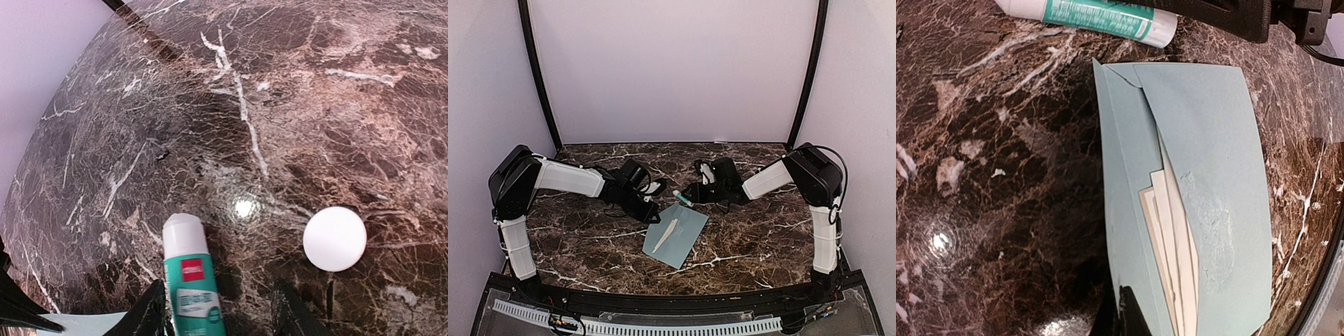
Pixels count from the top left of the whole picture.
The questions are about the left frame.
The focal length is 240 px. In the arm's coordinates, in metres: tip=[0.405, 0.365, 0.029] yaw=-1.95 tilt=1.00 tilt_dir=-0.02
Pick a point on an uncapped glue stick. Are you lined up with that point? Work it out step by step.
Uncapped glue stick: pixel (191, 280)
Where the gripper would land if lowered vertically: (234, 288)
Offset right in the image: about -0.013 m
Offset up in the image: about 0.005 m
Image right, in the arm's axes = (cos(yaw), sin(yaw)) = (cos(-1.95), sin(-1.95)) = (-0.370, -0.929)
Image up, in the arm's axes = (-sin(yaw), cos(yaw)) = (0.929, -0.370)
Move = offset right * image right + offset up * image up = -0.013 * (-0.370, -0.929) + 0.005 * (0.929, -0.370) = (0.009, 0.010) m
Target = tip + move = (0.405, 0.365) + (0.009, 0.010) = (0.414, 0.375) m
Length of the move = sqrt(0.009^2 + 0.010^2) = 0.013 m
Lined up (within 0.02 m)? 0.013 < 0.02, so yes
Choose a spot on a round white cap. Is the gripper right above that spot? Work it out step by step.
Round white cap: pixel (334, 237)
Where the gripper would land if lowered vertically: (234, 288)
Offset right in the image: about 0.049 m
Offset up in the image: about 0.016 m
Image right, in the arm's axes = (cos(yaw), sin(yaw)) = (cos(-1.95), sin(-1.95)) = (-0.370, -0.929)
Image up, in the arm's axes = (-sin(yaw), cos(yaw)) = (0.929, -0.370)
Move = offset right * image right + offset up * image up = 0.049 * (-0.370, -0.929) + 0.016 * (0.929, -0.370) = (-0.003, -0.051) m
Target = tip + move = (0.405, 0.365) + (-0.003, -0.051) = (0.402, 0.314) m
Length of the move = sqrt((-0.003)^2 + (-0.051)^2) = 0.051 m
Lined up (within 0.02 m)? 0.051 >= 0.02, so no
